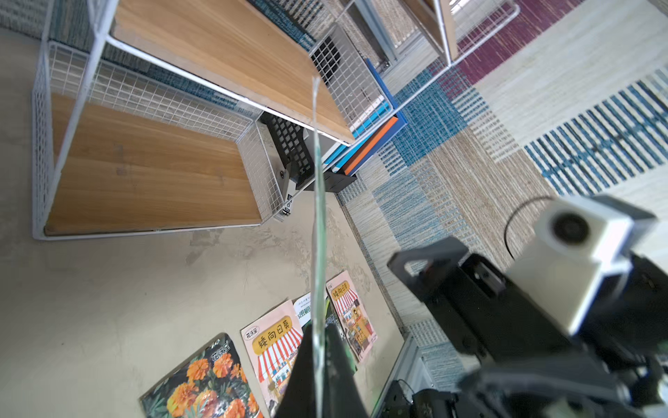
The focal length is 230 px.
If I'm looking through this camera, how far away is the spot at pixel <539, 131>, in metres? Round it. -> About 0.57 m
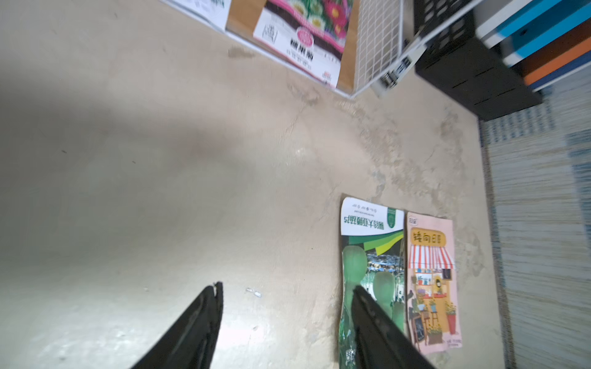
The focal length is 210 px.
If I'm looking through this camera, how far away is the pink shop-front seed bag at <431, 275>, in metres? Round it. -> About 0.30 m
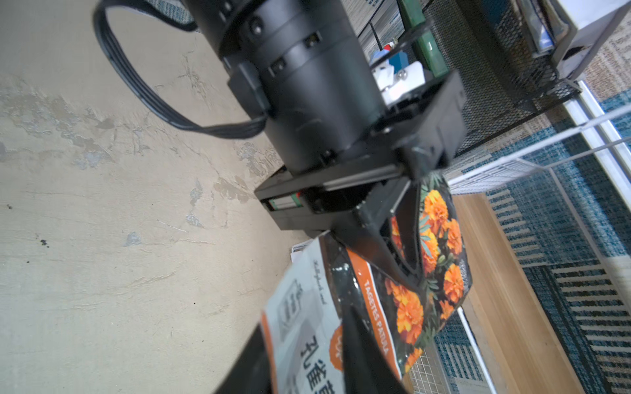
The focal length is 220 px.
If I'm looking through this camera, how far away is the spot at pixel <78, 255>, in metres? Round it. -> About 0.24 m
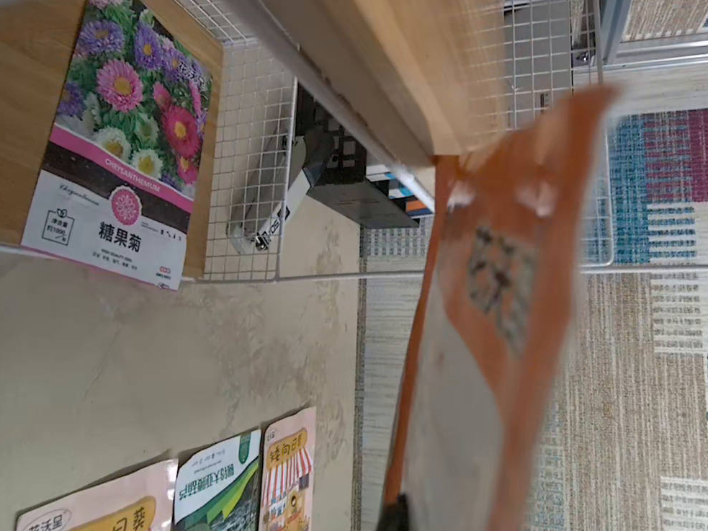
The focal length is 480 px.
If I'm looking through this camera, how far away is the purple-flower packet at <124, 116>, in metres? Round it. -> About 0.34 m
